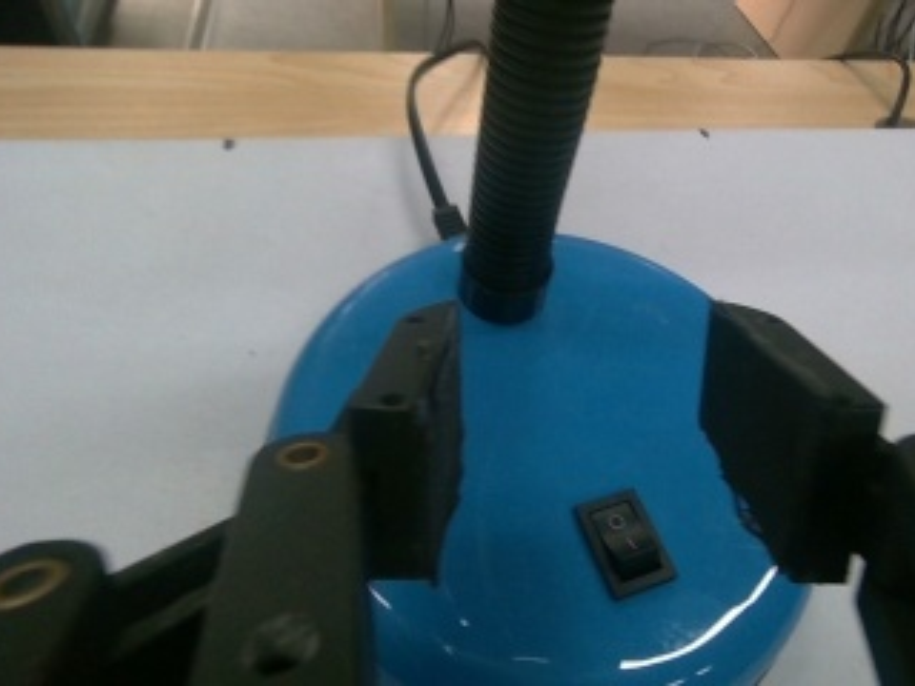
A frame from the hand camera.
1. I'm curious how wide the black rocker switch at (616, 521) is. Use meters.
0.014 m.
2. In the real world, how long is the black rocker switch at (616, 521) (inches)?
0.8 in.
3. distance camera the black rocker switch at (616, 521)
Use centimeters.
13.6 cm.
